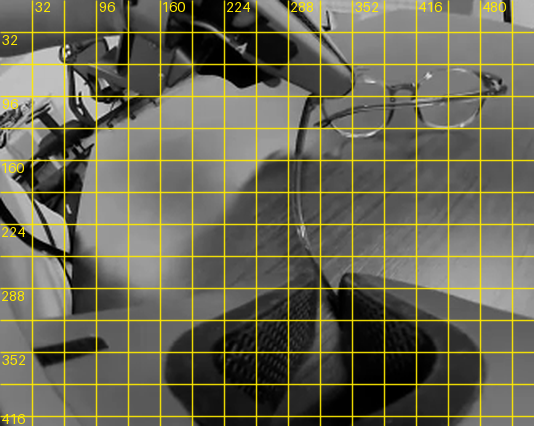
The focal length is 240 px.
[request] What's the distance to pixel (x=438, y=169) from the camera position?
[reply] 0.14m
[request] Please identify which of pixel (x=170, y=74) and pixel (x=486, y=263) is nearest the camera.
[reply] pixel (x=486, y=263)
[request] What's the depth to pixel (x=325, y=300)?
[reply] 0.12m
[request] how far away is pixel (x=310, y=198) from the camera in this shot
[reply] 0.17m
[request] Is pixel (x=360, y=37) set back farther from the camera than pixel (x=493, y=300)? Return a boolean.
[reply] true
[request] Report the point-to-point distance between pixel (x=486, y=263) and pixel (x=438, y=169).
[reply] 0.07m
